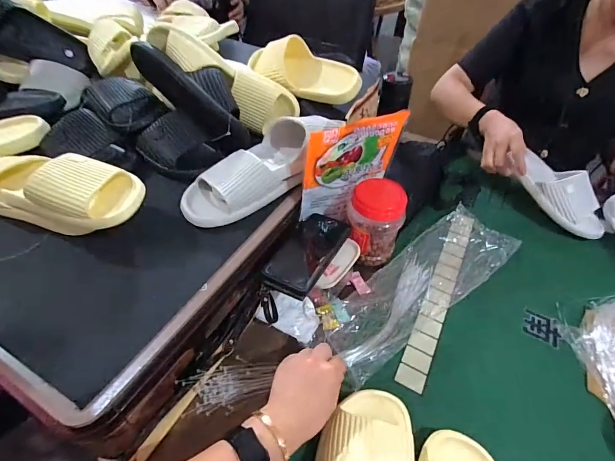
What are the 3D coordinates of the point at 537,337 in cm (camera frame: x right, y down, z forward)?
(35.6, 16.6, 54.2)

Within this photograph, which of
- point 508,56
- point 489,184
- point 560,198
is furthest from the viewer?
point 508,56

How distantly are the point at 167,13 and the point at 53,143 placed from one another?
0.451 meters

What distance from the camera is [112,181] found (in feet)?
1.563

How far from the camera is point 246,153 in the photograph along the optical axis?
565 mm

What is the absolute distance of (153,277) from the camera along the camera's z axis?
461 mm

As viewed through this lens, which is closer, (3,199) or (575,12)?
(3,199)

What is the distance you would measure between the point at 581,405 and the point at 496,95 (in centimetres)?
83.2

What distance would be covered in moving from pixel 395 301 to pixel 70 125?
2.018 feet

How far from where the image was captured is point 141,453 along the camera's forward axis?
1.337 ft

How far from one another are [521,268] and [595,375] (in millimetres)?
206

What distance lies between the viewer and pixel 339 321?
0.538 metres

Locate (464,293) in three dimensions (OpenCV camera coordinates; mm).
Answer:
(257, 104, 573)

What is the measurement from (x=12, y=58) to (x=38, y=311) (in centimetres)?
62.9

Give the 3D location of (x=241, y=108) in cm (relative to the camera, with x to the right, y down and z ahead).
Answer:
(-12.1, -22.5, 64.7)

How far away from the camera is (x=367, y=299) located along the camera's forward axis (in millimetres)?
561

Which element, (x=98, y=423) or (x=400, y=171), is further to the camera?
(x=400, y=171)

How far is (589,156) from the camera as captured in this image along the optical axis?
1.029m

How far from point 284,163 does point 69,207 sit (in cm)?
30.3

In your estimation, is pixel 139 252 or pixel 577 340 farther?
pixel 577 340

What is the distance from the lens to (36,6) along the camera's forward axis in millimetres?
747

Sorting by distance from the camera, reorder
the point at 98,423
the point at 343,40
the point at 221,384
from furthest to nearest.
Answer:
the point at 343,40, the point at 221,384, the point at 98,423

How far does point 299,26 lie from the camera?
1.283 m
